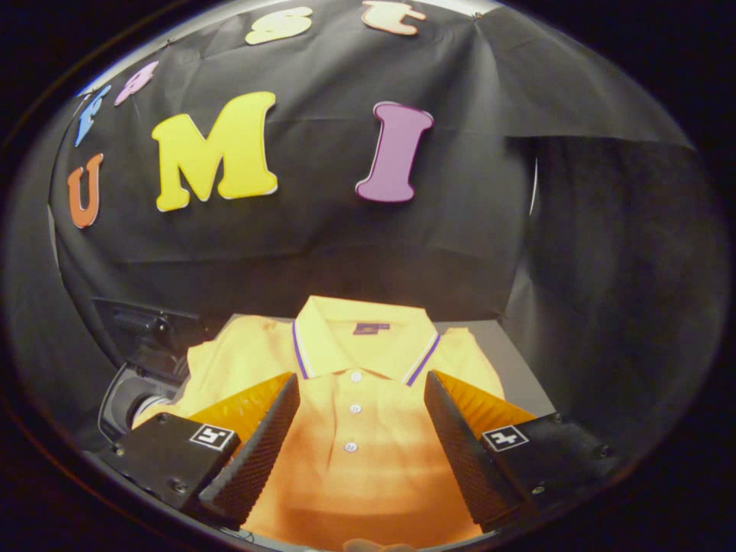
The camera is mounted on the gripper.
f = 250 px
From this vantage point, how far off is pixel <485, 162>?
approx. 18.6in
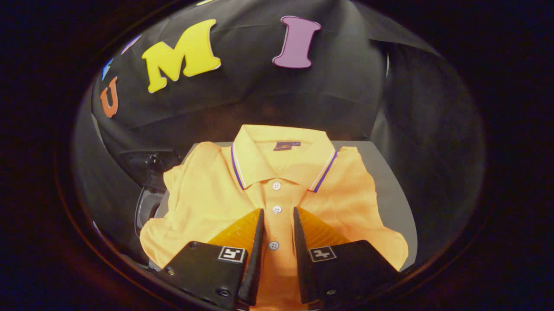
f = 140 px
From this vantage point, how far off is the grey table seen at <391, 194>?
approx. 5.6in
